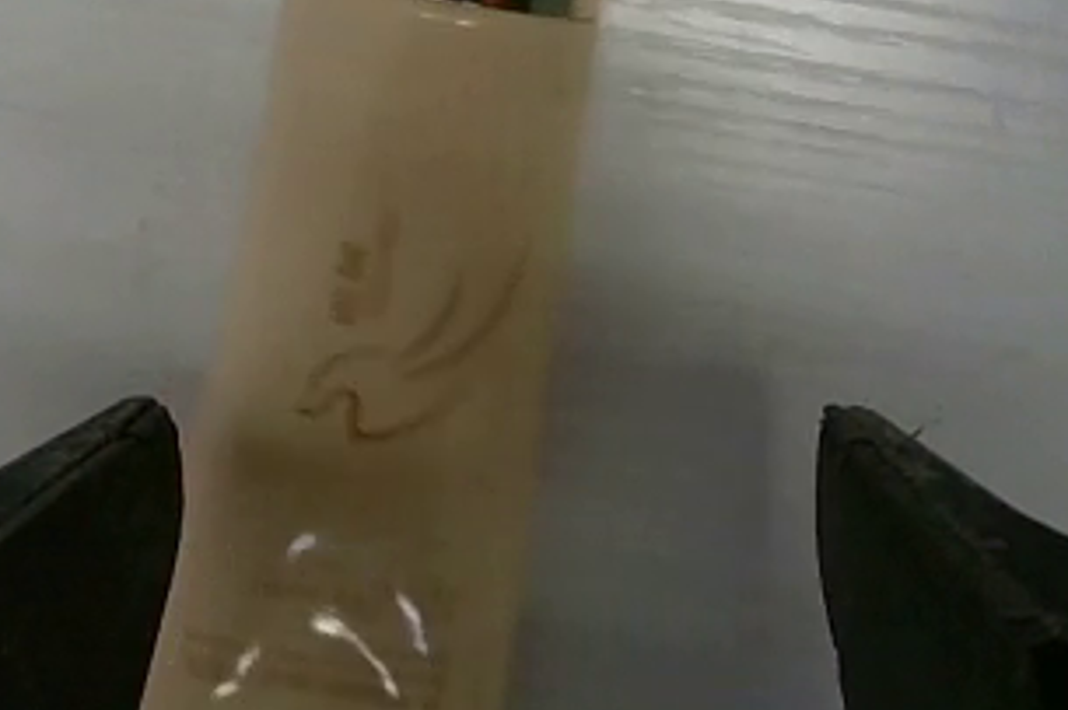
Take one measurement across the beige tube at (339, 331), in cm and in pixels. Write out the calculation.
Actual span ≈ 3.8 cm
Edges: (228, 315), (543, 361)
Apparent span = √((543 - 228)² + (361 - 315)²) = 318 px
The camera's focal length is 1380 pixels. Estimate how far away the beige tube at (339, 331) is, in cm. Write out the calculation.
Distance = focal length × actual span / apparent span = 1380 × 3.8 / 318 = 16.5 cm
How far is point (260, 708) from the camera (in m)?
0.174
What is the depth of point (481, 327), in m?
0.158
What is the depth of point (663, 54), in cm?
16.7
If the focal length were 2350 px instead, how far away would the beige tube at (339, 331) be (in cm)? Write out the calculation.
Distance = focal length × actual span / apparent span = 2350 × 3.8 / 318 = 28.1 cm
